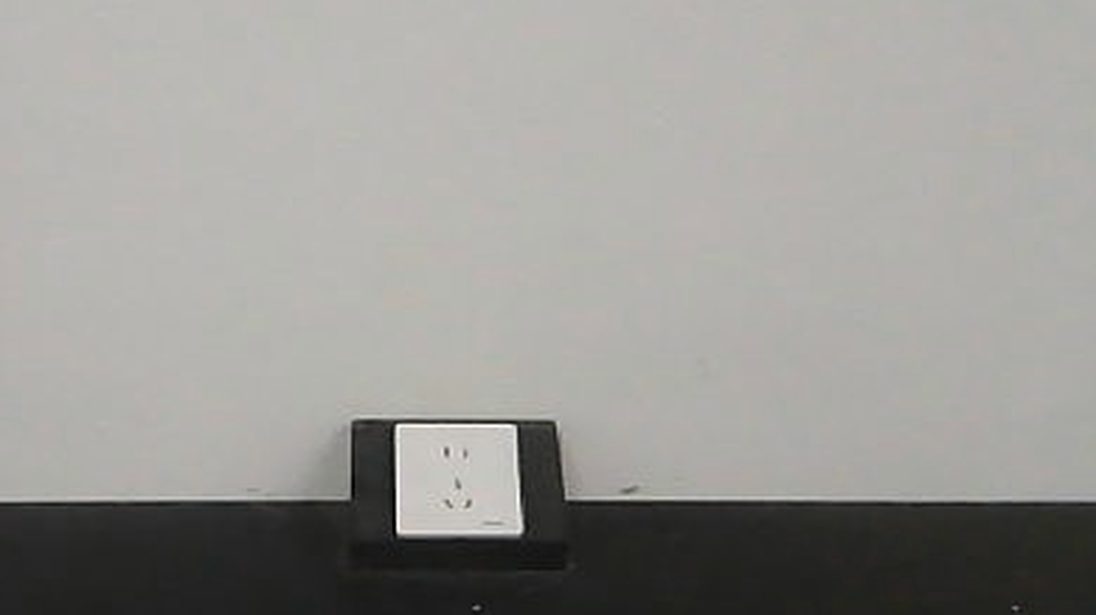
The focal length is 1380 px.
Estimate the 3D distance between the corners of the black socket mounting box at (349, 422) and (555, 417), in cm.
14.5
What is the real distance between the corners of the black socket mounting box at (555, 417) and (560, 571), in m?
0.11
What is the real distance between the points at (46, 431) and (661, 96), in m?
0.48
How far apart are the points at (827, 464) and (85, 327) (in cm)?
53.9
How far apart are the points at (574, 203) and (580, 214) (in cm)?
0.9
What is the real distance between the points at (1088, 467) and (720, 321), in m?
0.31
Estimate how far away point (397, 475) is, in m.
0.94
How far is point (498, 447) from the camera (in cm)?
95.1
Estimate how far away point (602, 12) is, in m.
0.86
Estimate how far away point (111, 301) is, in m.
0.94
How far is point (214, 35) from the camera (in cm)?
86.7
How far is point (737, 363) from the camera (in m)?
0.96
